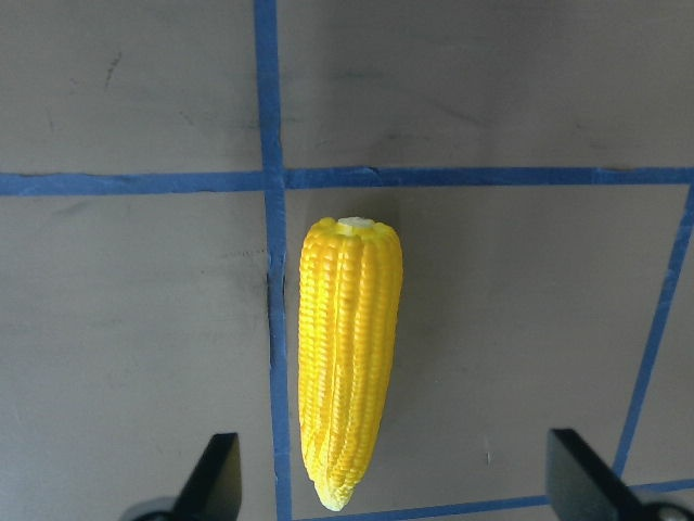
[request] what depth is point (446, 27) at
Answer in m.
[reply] Estimated at 0.238 metres.
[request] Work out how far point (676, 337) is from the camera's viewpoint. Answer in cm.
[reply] 32.4 centimetres from the camera.
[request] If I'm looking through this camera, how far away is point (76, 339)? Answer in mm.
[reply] It's 270 millimetres away.
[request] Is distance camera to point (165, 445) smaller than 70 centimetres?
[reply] yep
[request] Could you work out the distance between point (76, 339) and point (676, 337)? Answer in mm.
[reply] That's roughly 363 millimetres.
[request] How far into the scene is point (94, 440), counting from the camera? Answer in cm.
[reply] 29.5 centimetres, roughly.
